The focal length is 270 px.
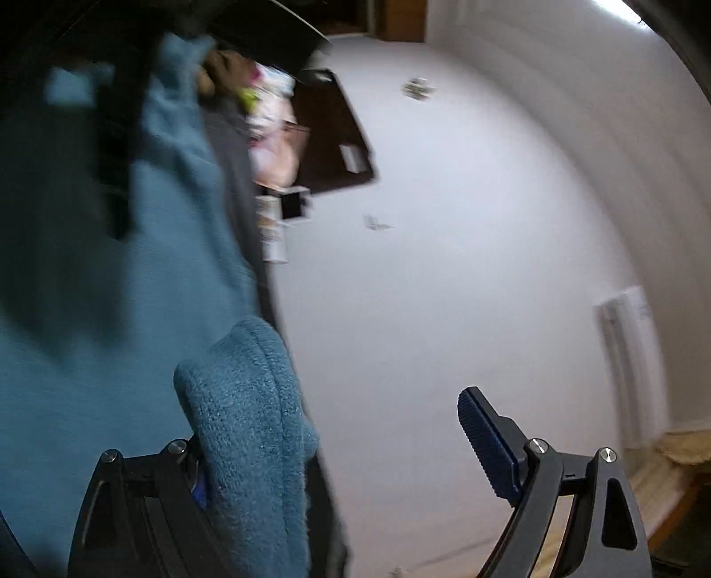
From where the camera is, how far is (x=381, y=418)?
0.936 m

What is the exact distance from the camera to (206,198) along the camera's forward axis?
0.837 feet

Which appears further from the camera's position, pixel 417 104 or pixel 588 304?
pixel 417 104

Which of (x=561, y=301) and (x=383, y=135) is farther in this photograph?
(x=383, y=135)

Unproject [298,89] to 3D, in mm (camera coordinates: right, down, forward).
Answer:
(-485, -1785, 1630)

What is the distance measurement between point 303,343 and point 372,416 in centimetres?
38.0

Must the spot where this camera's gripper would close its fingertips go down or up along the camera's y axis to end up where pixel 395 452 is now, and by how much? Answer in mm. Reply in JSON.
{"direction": "down", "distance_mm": 476}

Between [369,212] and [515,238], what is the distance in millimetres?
730

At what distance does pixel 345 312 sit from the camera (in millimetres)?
1076

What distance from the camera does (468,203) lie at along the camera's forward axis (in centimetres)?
122.1

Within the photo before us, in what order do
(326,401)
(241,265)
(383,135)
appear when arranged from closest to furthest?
(241,265), (326,401), (383,135)

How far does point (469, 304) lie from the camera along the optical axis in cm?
105.6

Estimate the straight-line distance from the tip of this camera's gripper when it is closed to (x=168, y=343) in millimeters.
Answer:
153

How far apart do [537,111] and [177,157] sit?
2552 mm

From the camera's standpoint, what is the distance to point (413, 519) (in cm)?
79.0

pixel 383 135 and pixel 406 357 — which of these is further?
pixel 383 135

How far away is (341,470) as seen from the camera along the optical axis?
876 mm

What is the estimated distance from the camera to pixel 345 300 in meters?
1.092

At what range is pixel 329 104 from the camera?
1.517 meters

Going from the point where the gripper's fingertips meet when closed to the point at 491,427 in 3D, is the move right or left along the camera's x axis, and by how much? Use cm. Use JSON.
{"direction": "right", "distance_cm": 4.2}

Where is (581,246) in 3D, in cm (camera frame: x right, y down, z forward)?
(123.4, -35.5, 111.1)

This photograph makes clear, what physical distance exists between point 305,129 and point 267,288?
4.467ft

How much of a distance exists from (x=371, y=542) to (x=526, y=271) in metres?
1.326

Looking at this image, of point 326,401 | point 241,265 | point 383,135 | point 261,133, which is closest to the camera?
point 241,265

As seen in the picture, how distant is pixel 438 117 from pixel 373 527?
2295mm

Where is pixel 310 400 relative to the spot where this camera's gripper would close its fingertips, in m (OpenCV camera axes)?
(-0.179, 0.297, 0.842)

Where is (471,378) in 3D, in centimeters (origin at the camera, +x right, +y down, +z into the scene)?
(43.2, 25.7, 96.1)
